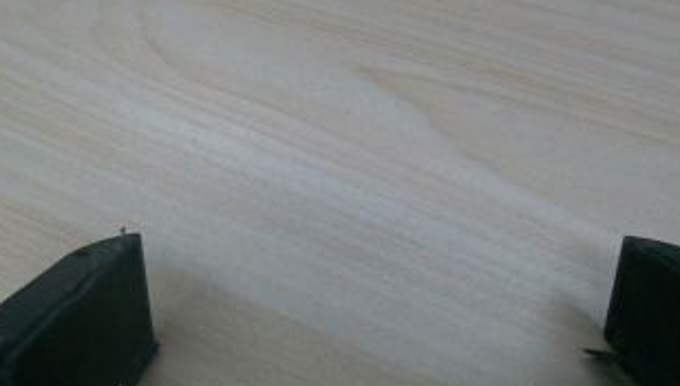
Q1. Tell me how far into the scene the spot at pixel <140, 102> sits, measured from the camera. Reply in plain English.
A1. The spot at pixel <140, 102> appears at a camera distance of 0.126m.

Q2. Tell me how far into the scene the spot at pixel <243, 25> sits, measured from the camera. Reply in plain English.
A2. The spot at pixel <243, 25> appears at a camera distance of 0.141m.

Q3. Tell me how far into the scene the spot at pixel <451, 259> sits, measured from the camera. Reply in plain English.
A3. The spot at pixel <451, 259> appears at a camera distance of 0.105m.

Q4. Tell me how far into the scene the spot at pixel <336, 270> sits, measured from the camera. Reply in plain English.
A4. The spot at pixel <336, 270> appears at a camera distance of 0.103m.

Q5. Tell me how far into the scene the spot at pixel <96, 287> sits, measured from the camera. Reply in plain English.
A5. The spot at pixel <96, 287> appears at a camera distance of 0.067m.

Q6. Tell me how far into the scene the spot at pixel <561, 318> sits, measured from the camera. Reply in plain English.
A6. The spot at pixel <561, 318> appears at a camera distance of 0.098m.

